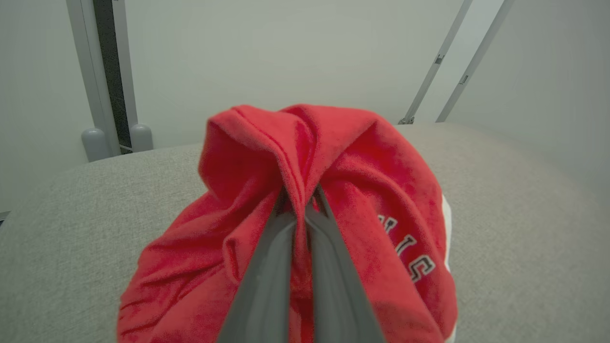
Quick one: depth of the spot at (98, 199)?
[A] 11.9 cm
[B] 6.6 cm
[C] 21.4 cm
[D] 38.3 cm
[C] 21.4 cm
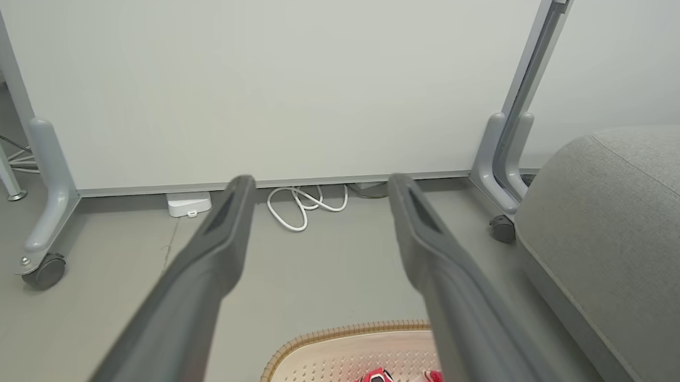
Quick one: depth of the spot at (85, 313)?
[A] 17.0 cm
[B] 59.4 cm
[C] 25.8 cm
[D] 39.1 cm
[B] 59.4 cm
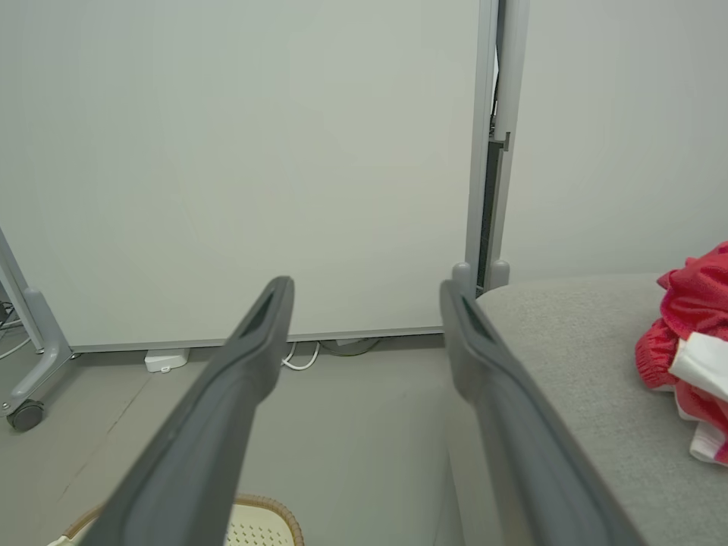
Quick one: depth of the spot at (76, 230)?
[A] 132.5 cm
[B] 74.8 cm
[B] 74.8 cm
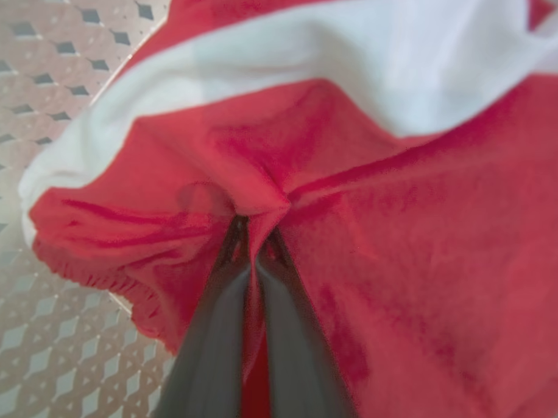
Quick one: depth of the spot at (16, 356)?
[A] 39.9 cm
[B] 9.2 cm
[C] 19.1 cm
[B] 9.2 cm
